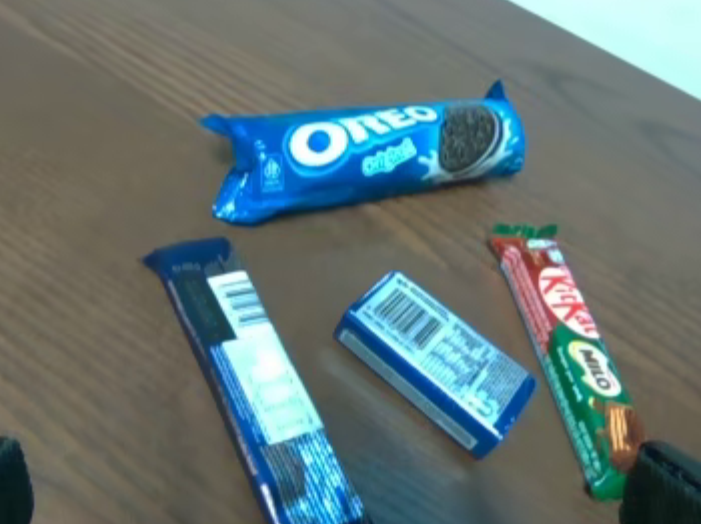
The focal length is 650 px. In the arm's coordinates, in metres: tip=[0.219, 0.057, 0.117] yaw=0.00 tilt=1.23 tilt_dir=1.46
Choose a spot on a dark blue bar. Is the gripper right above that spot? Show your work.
Dark blue bar: at (261, 413)
Spot straight below the gripper: below the image
Gap right in the image ~ 0.013 m
Gap up in the image ~ 0.070 m
Image right, in the arm's axes = (cos(yaw), sin(yaw)) = (cos(0.00), sin(0.00)) = (1.000, 0.000)
Image up, in the arm's axes = (-sin(yaw), cos(yaw)) = (0.000, 1.000)
Move = gap right * image right + gap up * image up = 0.013 * (1.000, 0.000) + 0.070 * (0.000, 1.000) = (0.013, 0.070) m
Target = tip + move = (0.219, 0.057) + (0.013, 0.070) = (0.232, 0.127) m
Length of the move = sqrt(0.013**2 + 0.070**2) = 0.071 m
Lined up (within 0.02 m)? 0.071 >= 0.02, so no
